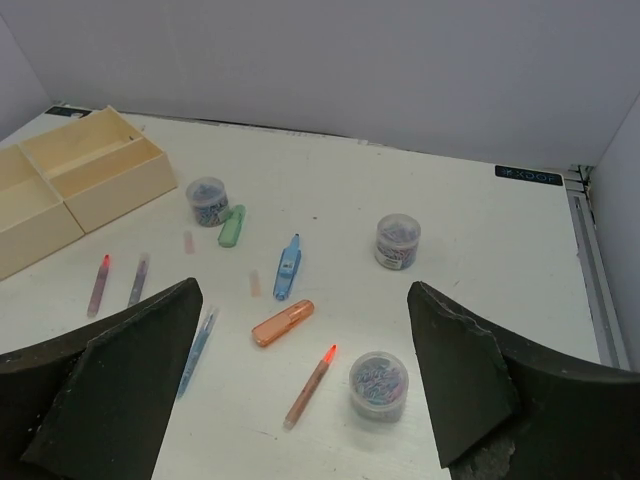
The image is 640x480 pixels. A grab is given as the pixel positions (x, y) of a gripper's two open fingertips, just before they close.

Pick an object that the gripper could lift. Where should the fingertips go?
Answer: [[339, 380], [415, 399]]

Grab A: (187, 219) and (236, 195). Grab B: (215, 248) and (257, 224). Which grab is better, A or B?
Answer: A

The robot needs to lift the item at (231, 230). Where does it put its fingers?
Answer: [[190, 219], [233, 195]]

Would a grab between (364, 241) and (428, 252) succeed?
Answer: Yes

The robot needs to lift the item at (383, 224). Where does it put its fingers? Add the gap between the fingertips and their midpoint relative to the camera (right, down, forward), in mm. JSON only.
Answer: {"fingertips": [[368, 239], [425, 248]], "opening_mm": 78, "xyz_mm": [106, -3, 546]}

